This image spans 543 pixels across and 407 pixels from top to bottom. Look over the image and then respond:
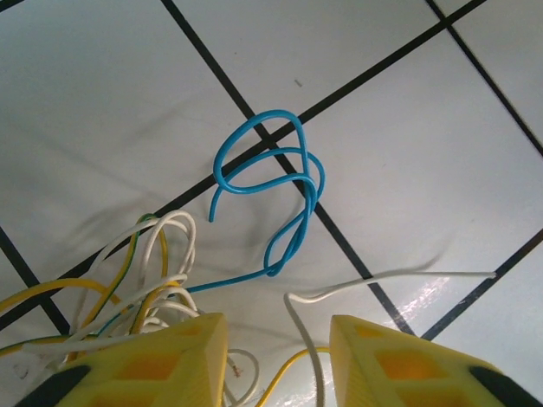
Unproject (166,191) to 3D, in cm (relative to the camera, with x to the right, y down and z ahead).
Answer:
(-4.0, -0.4, 13.0)

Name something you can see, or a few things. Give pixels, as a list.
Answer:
- cables (307, 180)

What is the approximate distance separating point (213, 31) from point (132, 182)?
6.9 centimetres

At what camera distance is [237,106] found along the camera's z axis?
0.14 m

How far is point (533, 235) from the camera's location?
0.483 feet

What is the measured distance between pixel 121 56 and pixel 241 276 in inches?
3.83

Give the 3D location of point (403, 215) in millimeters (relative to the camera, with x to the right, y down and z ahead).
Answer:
(54, 5, 141)

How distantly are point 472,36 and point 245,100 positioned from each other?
11.0 centimetres

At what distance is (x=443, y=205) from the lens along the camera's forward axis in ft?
0.47

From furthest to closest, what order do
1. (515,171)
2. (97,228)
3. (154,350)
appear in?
1. (515,171)
2. (97,228)
3. (154,350)

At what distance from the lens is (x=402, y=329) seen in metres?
0.13

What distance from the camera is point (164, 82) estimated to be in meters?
0.13

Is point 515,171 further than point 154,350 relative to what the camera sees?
Yes

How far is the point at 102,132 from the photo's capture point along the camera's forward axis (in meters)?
0.13

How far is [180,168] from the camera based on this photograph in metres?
0.13

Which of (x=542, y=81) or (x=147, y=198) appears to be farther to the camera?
(x=542, y=81)

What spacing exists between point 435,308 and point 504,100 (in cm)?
9.9

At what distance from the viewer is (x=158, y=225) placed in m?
0.12
